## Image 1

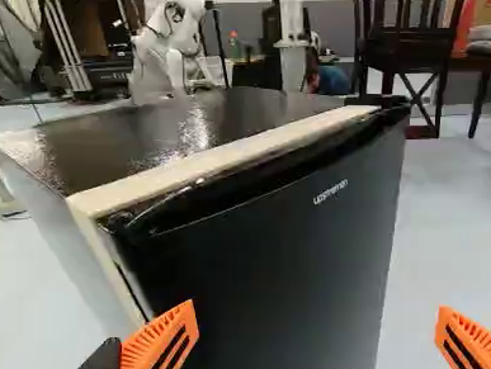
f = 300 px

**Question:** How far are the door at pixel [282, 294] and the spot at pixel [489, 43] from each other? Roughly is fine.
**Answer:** Around 2.3 m

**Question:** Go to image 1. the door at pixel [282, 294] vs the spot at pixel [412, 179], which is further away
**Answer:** The spot at pixel [412, 179]

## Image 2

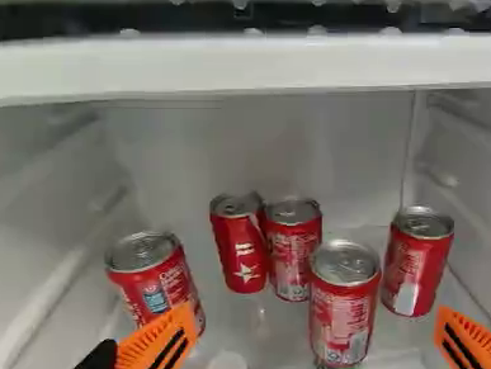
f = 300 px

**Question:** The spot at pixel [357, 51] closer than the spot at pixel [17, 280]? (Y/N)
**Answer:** Y

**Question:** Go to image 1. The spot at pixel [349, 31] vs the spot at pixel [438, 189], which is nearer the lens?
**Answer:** The spot at pixel [438, 189]

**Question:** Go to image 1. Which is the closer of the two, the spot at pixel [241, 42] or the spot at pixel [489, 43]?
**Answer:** The spot at pixel [489, 43]

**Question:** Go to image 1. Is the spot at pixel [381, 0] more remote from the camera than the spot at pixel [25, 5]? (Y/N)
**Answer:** N

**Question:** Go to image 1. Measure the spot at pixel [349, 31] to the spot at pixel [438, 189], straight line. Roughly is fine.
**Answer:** Around 2.5 m

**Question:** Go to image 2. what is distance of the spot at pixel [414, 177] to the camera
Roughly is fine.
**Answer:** Around 0.4 m

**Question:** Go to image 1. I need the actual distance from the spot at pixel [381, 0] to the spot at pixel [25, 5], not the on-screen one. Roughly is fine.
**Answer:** Around 8.0 m

